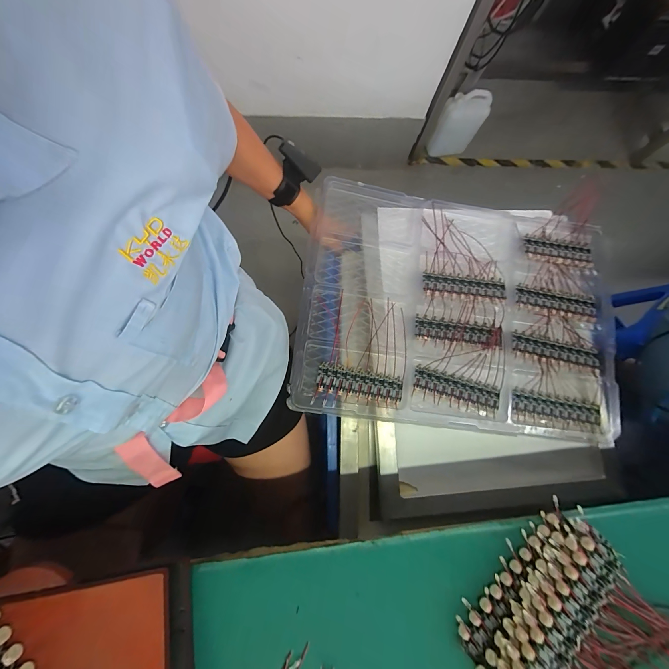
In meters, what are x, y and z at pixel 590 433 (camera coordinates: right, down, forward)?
(0.427, 0.166, 0.479)

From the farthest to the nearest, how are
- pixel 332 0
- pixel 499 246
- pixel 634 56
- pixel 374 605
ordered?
pixel 634 56
pixel 332 0
pixel 499 246
pixel 374 605

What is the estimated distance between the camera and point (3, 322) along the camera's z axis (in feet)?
0.507

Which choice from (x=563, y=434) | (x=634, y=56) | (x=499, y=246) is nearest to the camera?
(x=563, y=434)

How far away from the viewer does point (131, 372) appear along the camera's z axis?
205 mm

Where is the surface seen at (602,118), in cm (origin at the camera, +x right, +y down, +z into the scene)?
(119.1, -96.1, 127.5)

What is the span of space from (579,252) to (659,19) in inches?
49.95

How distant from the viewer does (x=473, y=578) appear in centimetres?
29.6

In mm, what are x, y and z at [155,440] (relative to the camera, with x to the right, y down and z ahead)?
(-208, 123, 334)

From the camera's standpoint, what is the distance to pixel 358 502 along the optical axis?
46.3 cm

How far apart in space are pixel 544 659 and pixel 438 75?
4.231ft

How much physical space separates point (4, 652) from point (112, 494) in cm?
26.5

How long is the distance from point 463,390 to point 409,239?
281mm

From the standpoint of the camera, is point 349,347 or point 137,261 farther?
point 349,347

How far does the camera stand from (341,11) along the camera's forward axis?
2.222ft

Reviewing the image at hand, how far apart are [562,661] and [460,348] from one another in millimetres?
360

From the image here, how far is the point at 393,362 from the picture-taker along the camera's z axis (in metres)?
0.485

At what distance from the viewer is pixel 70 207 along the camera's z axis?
149mm

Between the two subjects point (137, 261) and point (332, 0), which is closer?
point (137, 261)

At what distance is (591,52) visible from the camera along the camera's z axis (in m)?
1.186

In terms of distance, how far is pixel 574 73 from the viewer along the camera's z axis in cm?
125.8

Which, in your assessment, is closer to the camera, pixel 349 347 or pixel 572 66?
pixel 349 347

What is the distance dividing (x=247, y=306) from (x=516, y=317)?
1.527 ft
